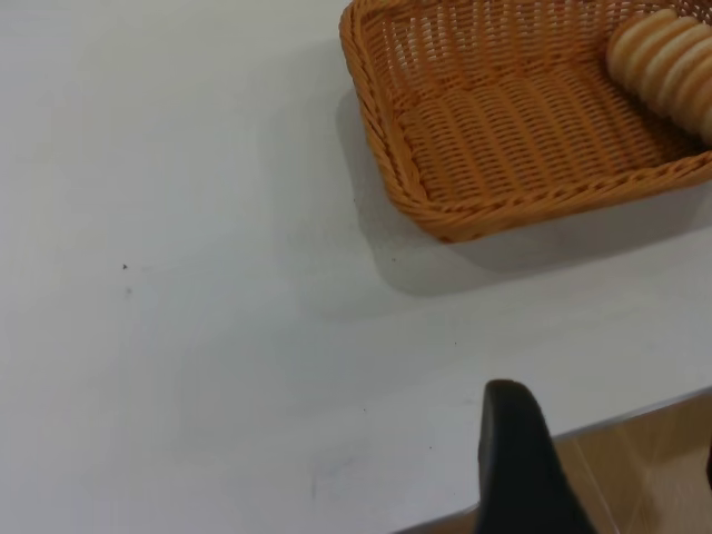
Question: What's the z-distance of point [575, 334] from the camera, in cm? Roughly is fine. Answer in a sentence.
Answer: Relative to the camera, point [575, 334] sits at a depth of 46 cm.

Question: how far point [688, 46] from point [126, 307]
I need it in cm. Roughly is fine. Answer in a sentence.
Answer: The distance from point [688, 46] to point [126, 307] is 43 cm.

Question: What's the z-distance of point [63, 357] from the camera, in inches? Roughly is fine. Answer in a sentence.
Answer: Point [63, 357] has a depth from the camera of 18 in.

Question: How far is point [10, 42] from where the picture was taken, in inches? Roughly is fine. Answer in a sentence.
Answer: Point [10, 42] sits 24 in from the camera.

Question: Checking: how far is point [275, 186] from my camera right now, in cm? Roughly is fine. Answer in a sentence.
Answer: Measured from the camera, point [275, 186] is 52 cm away.

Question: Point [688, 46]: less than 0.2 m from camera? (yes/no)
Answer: No

